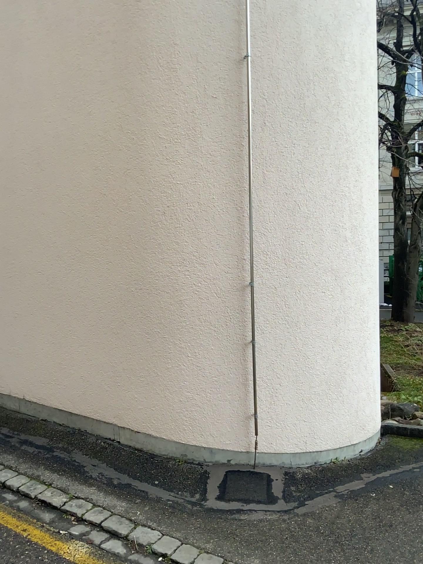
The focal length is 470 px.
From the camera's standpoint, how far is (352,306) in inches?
142

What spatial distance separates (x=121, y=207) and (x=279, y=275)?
1245 mm

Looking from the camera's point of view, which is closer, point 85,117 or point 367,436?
point 85,117

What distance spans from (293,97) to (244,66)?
39 centimetres

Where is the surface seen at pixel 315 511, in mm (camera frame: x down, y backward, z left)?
(1398, -2785, -621)

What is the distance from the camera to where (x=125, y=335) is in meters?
3.48

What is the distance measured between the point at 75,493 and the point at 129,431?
650 mm

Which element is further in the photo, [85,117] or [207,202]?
[85,117]

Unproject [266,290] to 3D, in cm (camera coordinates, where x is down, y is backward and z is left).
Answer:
(10, -322, -38)

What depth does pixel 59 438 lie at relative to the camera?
3660 mm

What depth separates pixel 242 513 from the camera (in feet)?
9.06

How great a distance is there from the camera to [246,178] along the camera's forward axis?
10.4ft

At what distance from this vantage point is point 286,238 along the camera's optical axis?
3.26 m

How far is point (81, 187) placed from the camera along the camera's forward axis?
3.58 metres

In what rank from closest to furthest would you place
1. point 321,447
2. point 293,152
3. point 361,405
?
point 293,152, point 321,447, point 361,405

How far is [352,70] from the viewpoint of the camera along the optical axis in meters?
3.54

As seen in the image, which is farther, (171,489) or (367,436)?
(367,436)

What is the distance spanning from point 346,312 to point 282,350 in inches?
25.2

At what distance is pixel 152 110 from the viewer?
322cm

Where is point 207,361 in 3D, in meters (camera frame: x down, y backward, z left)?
(0.60, -3.28, 0.02)

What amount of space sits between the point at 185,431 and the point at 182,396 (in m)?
0.26

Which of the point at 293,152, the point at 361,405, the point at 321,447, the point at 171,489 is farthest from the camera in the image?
the point at 361,405

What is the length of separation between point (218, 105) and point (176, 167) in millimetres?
494
